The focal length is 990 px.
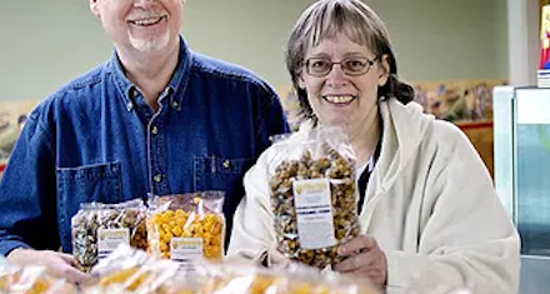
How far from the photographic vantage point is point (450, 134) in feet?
6.97

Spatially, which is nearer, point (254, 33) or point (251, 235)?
point (251, 235)

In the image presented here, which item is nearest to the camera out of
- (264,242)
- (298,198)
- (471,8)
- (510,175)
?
(298,198)

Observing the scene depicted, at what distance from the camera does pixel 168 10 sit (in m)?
2.27

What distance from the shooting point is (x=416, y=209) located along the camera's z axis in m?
2.06

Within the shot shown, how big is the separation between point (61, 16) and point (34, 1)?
0.49ft

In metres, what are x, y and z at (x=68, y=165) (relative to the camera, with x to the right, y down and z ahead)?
(-0.49, 0.04, 2.38)

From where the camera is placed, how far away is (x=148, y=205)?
2.13m

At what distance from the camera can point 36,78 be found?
4628 mm

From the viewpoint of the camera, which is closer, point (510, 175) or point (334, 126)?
point (334, 126)

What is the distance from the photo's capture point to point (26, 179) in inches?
94.2

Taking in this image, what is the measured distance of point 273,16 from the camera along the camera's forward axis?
5469 millimetres

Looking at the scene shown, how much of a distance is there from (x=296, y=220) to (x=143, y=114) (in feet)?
2.25

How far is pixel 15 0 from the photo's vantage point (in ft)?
14.9

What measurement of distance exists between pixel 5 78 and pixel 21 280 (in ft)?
10.8

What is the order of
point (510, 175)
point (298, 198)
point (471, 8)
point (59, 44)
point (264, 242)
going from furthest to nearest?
1. point (471, 8)
2. point (59, 44)
3. point (510, 175)
4. point (264, 242)
5. point (298, 198)

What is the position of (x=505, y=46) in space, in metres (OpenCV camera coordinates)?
(1.55, -0.67, 6.54)

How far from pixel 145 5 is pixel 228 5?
3.09m

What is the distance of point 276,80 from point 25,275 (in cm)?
408

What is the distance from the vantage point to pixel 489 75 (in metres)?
6.49

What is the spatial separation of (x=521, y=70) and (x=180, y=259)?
4996 millimetres

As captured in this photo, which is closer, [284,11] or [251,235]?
[251,235]

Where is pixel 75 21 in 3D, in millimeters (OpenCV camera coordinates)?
(-937, -589, 4741)
